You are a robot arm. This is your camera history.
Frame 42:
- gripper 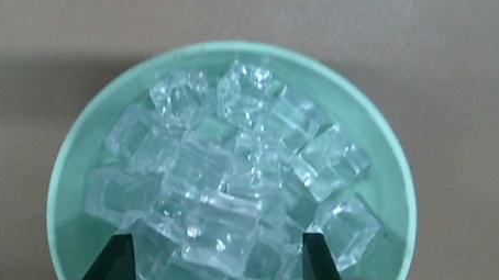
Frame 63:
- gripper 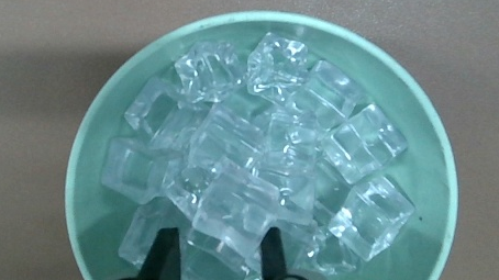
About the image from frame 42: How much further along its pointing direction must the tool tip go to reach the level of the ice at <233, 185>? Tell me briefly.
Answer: 15 millimeters in the pointing direction.
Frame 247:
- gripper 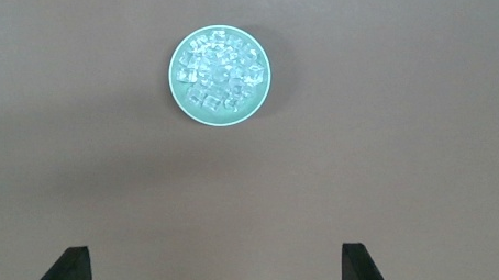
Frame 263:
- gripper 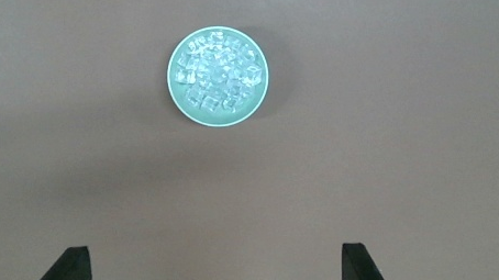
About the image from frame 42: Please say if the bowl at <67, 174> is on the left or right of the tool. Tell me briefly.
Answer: left
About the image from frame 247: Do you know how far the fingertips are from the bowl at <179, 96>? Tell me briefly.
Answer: The bowl at <179, 96> is 425 millimeters away.
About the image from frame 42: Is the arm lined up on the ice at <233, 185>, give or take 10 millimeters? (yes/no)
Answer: no
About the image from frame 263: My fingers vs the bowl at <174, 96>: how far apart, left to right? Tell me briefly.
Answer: I'd say 81 millimeters to the left.
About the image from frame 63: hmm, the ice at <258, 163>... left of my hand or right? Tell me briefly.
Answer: The answer is right.
